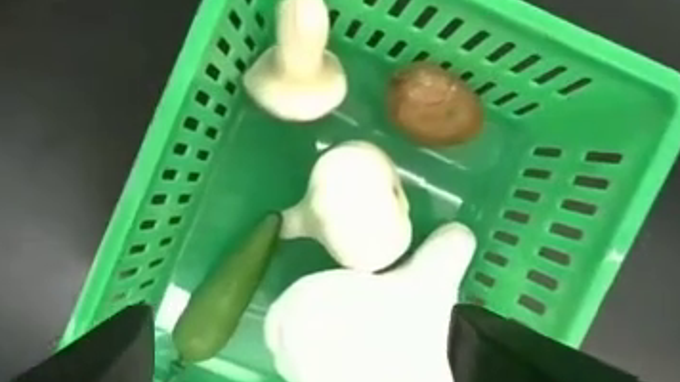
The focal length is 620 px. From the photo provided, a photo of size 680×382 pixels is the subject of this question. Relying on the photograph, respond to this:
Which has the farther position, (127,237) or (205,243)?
(205,243)

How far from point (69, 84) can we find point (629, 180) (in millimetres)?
163

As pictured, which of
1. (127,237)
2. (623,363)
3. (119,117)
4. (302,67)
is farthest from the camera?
(623,363)

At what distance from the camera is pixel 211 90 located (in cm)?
16.2

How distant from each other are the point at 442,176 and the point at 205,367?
0.327 feet

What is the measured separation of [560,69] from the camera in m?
0.167

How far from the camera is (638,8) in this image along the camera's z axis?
21.6 centimetres

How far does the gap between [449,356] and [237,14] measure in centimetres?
9.7

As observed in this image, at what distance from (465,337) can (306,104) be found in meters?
0.095

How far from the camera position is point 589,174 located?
0.175 m

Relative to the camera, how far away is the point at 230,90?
0.608ft

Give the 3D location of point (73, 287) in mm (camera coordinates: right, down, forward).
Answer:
(-89, 32, 197)

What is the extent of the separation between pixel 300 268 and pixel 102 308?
73 mm

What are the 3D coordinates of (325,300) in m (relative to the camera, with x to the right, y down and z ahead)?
(-0.004, 0.030, 0.169)

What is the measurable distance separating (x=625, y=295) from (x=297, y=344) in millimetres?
119

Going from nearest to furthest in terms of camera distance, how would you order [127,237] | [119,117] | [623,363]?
[127,237] < [119,117] < [623,363]

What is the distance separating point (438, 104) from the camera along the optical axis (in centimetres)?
18.1

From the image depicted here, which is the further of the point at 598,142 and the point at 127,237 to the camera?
the point at 598,142

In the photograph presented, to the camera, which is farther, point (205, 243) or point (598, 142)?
point (205, 243)

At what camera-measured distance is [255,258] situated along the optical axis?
0.189 meters

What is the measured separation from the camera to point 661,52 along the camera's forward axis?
8.59 inches

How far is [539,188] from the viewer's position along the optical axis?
193 millimetres

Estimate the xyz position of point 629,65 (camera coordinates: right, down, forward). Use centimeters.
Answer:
(6.5, -2.8, 15.4)
